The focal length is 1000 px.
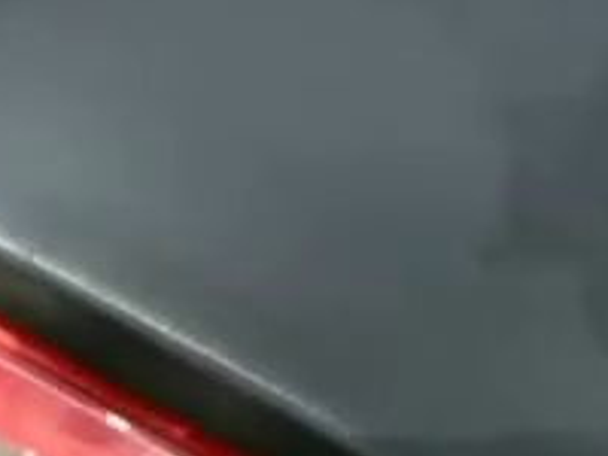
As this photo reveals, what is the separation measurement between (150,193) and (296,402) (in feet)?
0.122

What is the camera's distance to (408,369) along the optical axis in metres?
0.142

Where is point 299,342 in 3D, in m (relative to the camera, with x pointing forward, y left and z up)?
(0.143, 0.001, -0.017)

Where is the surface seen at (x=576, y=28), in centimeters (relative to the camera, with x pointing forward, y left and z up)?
(15.1, -3.8, 2.8)

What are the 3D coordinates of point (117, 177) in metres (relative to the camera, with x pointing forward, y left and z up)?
(0.147, 0.027, 0.007)

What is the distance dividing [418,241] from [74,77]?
0.184 feet

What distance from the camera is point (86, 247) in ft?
0.478

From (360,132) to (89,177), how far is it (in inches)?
1.57

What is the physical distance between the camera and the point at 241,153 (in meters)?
0.148

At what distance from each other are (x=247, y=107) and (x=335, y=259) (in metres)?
0.026

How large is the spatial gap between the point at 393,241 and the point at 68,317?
0.051 m

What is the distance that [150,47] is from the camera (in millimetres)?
151

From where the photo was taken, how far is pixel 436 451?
14.3cm

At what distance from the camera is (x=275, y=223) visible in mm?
146

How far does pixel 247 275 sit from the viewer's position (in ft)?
0.473

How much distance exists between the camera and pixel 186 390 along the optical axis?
14.9 centimetres

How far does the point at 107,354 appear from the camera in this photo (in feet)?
0.491

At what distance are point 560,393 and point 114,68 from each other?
0.261 feet
